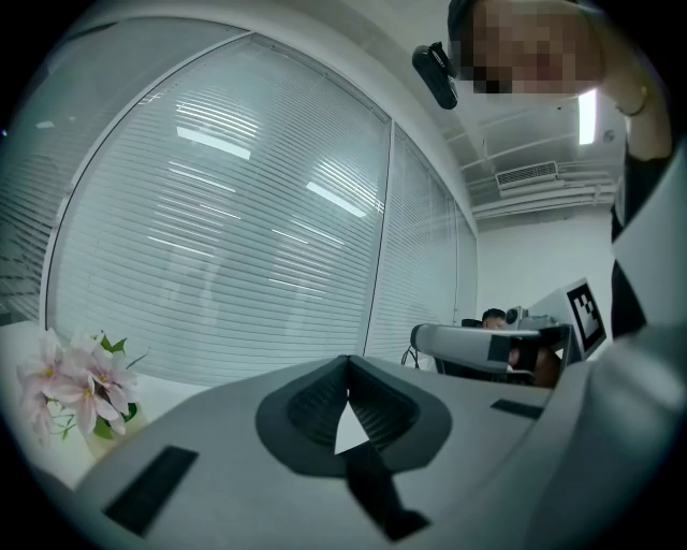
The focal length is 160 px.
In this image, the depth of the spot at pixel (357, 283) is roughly 0.626 m.
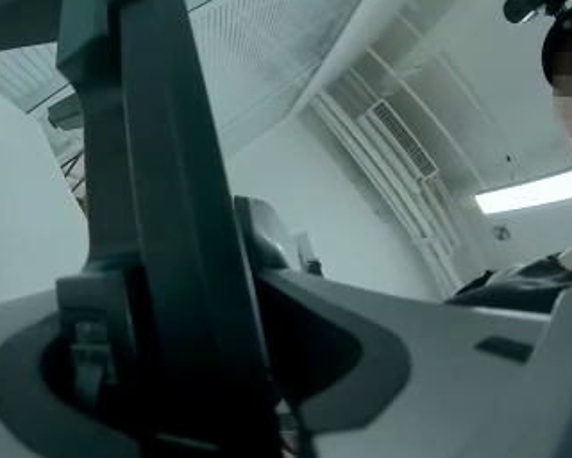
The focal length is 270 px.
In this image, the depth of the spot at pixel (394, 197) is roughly 3.006 m.
